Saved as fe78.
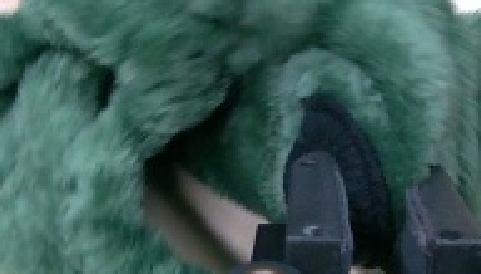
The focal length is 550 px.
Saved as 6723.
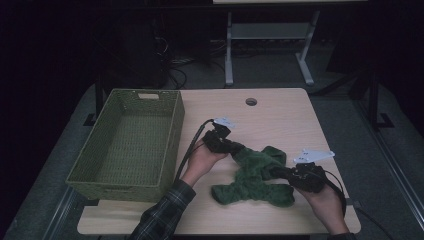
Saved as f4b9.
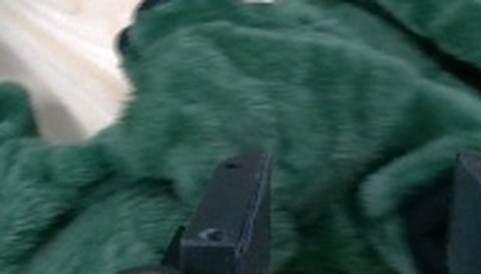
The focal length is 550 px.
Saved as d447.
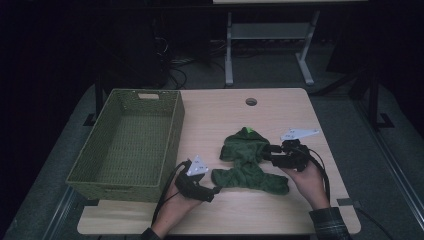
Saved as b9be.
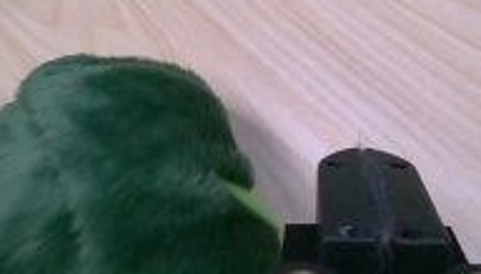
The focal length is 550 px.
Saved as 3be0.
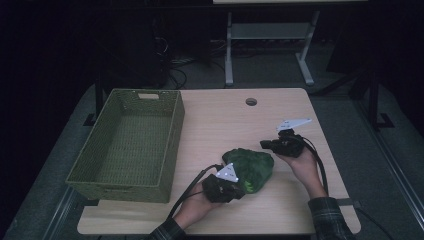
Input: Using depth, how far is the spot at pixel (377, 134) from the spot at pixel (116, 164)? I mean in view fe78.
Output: 0.050 metres.
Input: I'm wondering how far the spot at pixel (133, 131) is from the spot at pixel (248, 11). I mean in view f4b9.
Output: 0.065 metres.
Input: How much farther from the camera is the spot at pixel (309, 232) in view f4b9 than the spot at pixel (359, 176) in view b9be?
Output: 0.068 metres.
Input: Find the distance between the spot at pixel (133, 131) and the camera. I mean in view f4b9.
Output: 0.172 metres.
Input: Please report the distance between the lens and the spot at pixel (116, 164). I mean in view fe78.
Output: 0.108 metres.
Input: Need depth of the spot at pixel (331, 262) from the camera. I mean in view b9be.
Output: 0.076 metres.
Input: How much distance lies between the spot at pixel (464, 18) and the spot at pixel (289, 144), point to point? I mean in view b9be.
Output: 0.090 metres.
